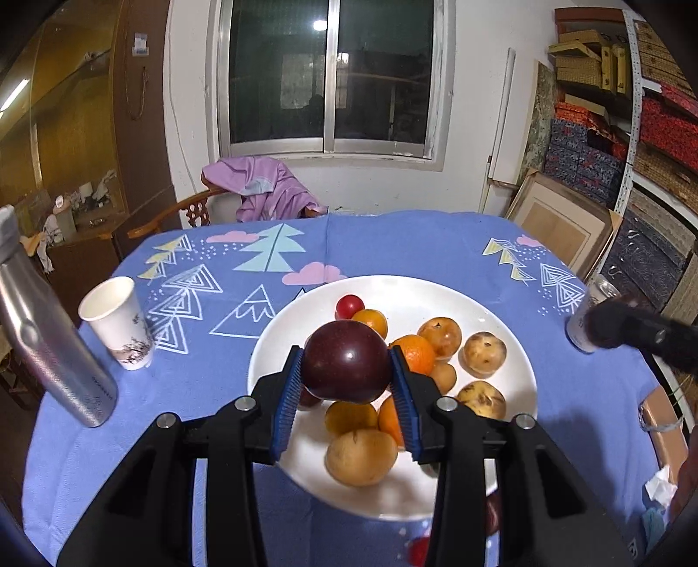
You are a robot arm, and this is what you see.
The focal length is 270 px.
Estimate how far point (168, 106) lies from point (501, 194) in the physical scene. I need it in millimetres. 1842 millimetres.
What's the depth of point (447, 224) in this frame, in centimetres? 51.5 centimetres.
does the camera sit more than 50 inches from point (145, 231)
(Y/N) N.
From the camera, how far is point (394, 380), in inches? 4.2 inches.
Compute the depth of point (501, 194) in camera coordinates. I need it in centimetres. 131.8 centimetres.
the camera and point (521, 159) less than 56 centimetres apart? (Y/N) N.
